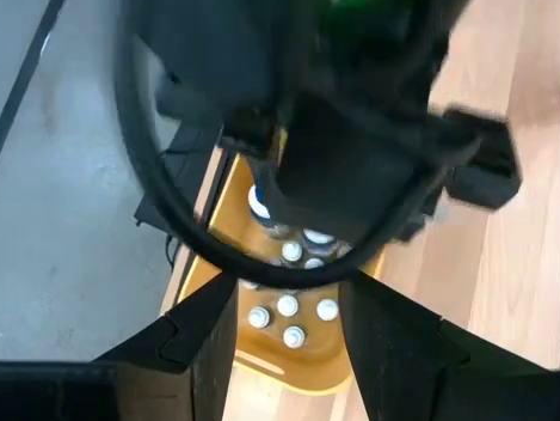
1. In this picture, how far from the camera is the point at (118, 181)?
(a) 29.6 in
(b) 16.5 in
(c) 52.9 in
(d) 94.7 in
c
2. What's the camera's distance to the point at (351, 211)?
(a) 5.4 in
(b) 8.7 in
a
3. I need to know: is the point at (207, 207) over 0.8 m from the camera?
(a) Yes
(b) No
b
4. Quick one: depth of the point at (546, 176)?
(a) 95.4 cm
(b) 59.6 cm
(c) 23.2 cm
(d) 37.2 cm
d
